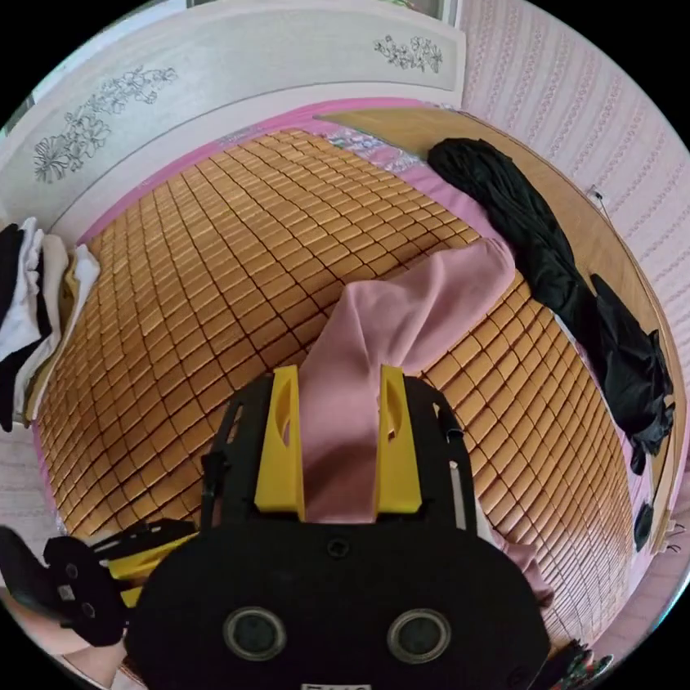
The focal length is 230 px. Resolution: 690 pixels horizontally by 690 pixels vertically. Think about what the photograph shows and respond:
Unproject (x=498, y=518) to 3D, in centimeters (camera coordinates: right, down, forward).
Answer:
(19.4, 20.9, 19.4)

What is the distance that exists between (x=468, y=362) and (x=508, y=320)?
112mm

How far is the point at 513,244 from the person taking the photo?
0.344m

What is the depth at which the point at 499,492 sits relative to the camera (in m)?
0.207

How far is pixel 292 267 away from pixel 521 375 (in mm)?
356

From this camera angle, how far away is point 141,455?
0.199 meters

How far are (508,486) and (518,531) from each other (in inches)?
2.98

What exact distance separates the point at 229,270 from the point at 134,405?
236 millimetres

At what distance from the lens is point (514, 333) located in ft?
0.947

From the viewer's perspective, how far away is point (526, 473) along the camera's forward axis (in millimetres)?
215

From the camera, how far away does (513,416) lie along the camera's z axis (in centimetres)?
24.4

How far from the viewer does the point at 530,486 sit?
208mm

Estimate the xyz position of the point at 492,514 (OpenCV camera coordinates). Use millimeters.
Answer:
(185, 203, 198)

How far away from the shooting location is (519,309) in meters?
0.307

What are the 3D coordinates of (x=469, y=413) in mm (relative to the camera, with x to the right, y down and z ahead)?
(151, 79, 245)

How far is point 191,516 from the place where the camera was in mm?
178
